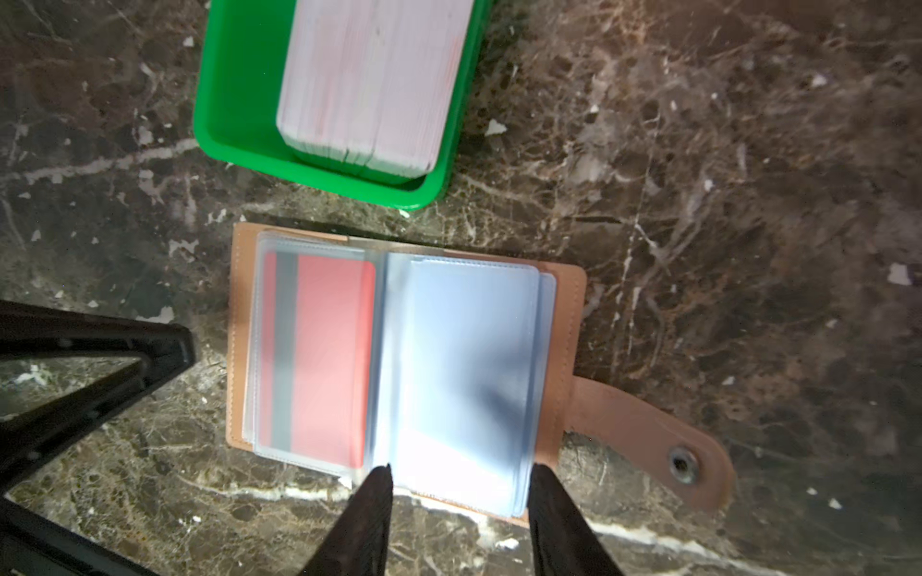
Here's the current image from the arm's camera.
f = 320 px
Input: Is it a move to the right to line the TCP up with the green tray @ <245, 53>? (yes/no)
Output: No.
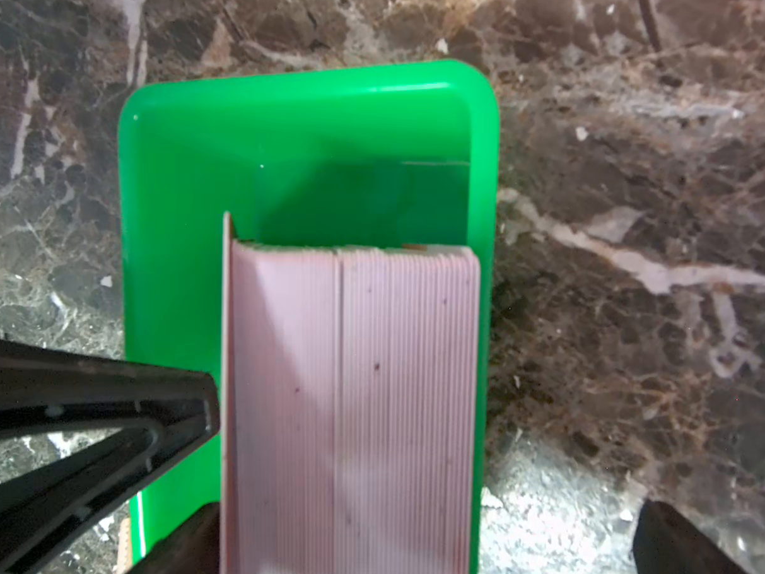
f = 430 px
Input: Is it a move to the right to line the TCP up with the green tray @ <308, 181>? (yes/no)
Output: No.
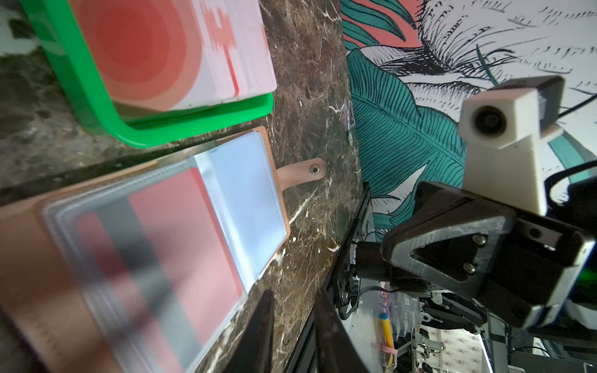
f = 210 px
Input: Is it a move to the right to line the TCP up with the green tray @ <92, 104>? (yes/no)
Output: No.
